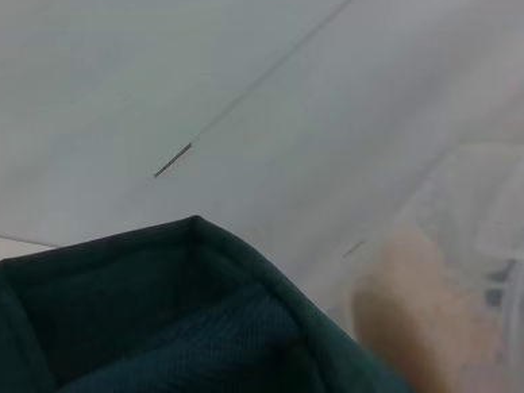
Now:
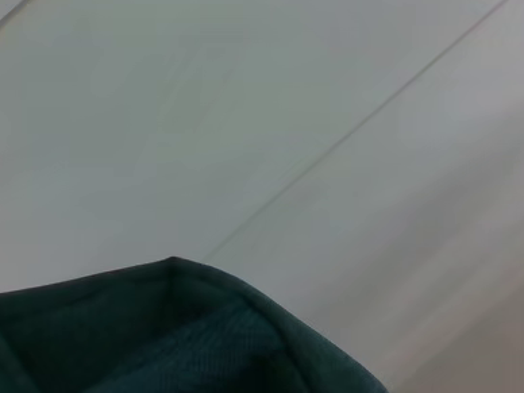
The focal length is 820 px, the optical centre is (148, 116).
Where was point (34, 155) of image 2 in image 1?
[15, 31]
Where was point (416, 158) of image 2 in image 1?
[421, 23]
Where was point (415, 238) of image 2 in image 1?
[420, 104]
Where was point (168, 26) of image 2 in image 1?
out of view
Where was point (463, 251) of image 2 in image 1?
[471, 116]
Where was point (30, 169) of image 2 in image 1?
[12, 45]
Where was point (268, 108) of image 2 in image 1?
out of view
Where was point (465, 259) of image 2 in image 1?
[472, 125]
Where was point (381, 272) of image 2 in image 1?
[386, 139]
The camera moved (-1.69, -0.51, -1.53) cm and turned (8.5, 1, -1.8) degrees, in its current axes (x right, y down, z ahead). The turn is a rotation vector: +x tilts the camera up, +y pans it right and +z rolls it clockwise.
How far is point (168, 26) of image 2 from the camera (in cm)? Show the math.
Match in image 1: out of view, so can't triangulate
Depth by eye ≈ 47.6 cm
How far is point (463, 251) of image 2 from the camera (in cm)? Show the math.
Match in image 1: (471, 116)
Lens distortion: small
Without the rotation = (471, 116) rotated by (-8.5, -1, 1.8) degrees = (456, 248)
Shift in x = 456 − 463 = -7 px, too small to triangulate
Depth by eye ≈ 120.7 cm
